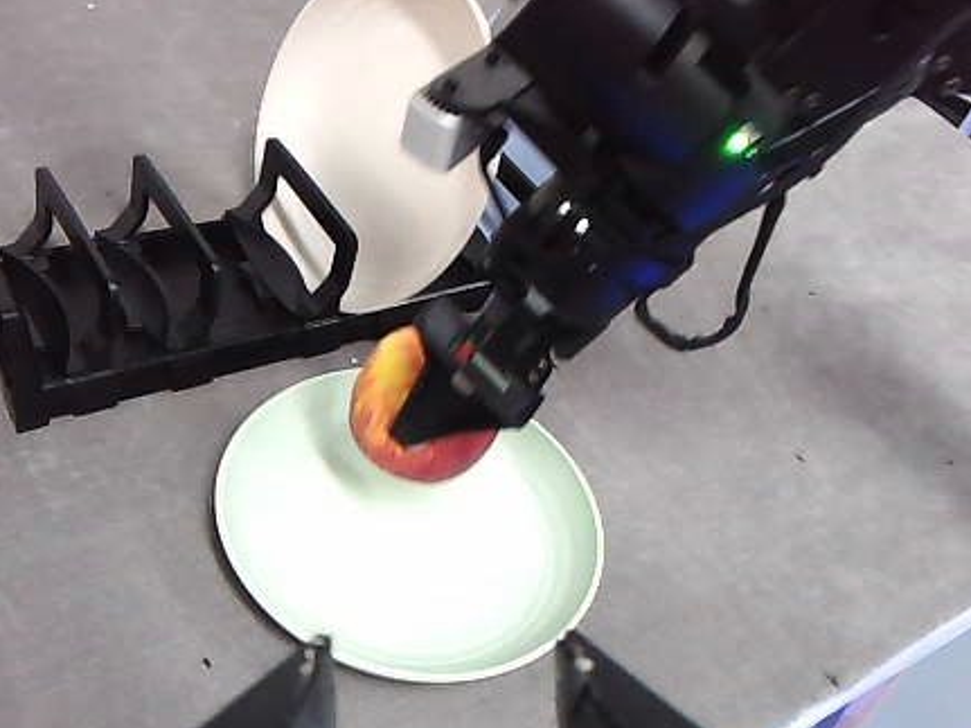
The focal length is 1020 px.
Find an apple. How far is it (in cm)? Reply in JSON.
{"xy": [386, 395], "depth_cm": 47.7}
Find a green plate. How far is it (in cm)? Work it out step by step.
Location: (298, 539)
Endpoints: (217, 475), (593, 594)
Apparent span = √((593 - 217)² + (594 - 475)²) = 394 px
Actual span ≈ 19.8 cm
Depth = focal length · actual span / apparent span = 1020 · 19.8 / 394 = 51.3 cm
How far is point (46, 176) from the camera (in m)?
0.545
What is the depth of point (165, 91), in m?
0.757
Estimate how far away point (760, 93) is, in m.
0.337
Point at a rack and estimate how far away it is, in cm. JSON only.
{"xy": [95, 325], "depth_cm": 55.2}
